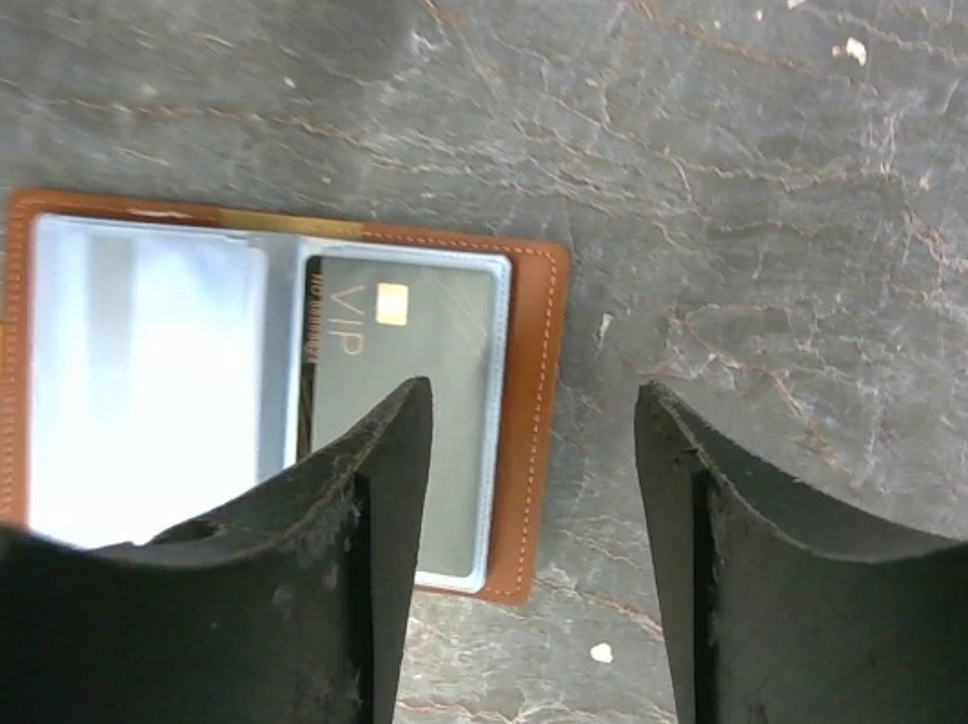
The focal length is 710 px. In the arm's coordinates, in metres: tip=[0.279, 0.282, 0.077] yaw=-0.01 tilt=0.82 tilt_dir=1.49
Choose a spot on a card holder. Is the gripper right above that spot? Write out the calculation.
Card holder: pixel (538, 264)
Where the gripper would land: (516, 357)
Gap right in the picture ≈ 0.007 m
Gap up in the picture ≈ 0.028 m
Picture right, in the arm's axes = (cos(yaw), sin(yaw)) = (cos(-0.01), sin(-0.01)) = (1.000, -0.010)
Picture up, in the arm's axes = (-sin(yaw), cos(yaw)) = (0.010, 1.000)
Move = gap right * picture right + gap up * picture up = 0.007 * (1.000, -0.010) + 0.028 * (0.010, 1.000) = (0.007, 0.028) m
Target = tip + move = (0.279, 0.282) + (0.007, 0.028) = (0.286, 0.310) m
Distance to move = sqrt(0.007^2 + 0.028^2) = 0.029 m
Lined up (within 0.02 m)? 0.029 >= 0.02, so no
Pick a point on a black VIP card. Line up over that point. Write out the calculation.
Black VIP card: pixel (385, 320)
Where the gripper would land: (516, 357)
Gap right in the picture ≈ -0.037 m
Gap up in the picture ≈ 0.012 m
Picture right, in the arm's axes = (cos(yaw), sin(yaw)) = (cos(-0.01), sin(-0.01)) = (1.000, -0.010)
Picture up, in the arm's axes = (-sin(yaw), cos(yaw)) = (0.010, 1.000)
Move = gap right * picture right + gap up * picture up = -0.037 * (1.000, -0.010) + 0.012 * (0.010, 1.000) = (-0.037, 0.012) m
Target = tip + move = (0.279, 0.282) + (-0.037, 0.012) = (0.242, 0.294) m
Distance to move = sqrt((-0.037)^2 + 0.012^2) = 0.039 m
Already lined up (within 0.02 m)? 0.039 >= 0.02, so no
